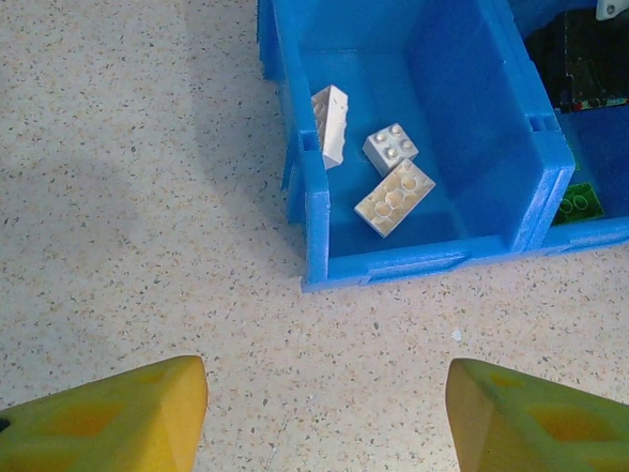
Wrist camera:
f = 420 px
From the wrist camera view, how far is the blue bin at column 423, row 48 from the fingertips?
[A] 68.0 centimetres
[B] 34.7 centimetres
-> B
